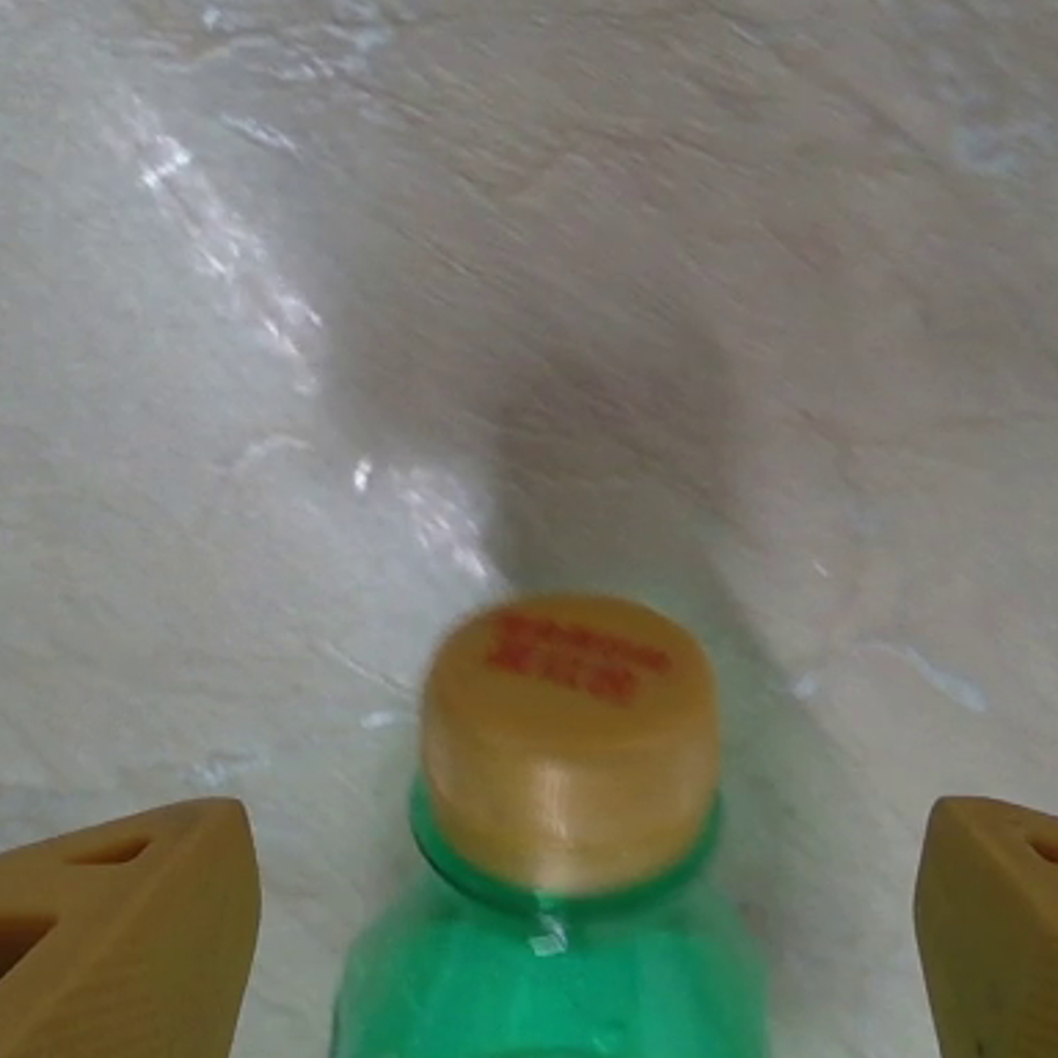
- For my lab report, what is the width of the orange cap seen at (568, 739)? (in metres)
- Close to 0.029 metres.
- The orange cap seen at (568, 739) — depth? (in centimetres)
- Looks like 9.9 centimetres.
